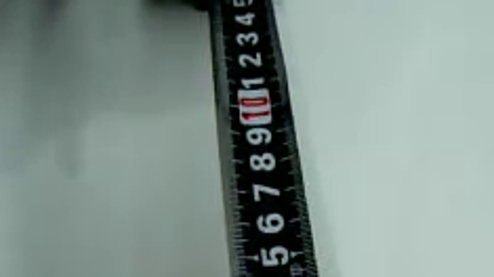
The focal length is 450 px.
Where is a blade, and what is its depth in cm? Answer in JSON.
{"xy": [270, 200], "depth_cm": 12.6}
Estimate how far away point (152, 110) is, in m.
0.16
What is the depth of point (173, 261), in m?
0.14
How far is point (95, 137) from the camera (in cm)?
16.0
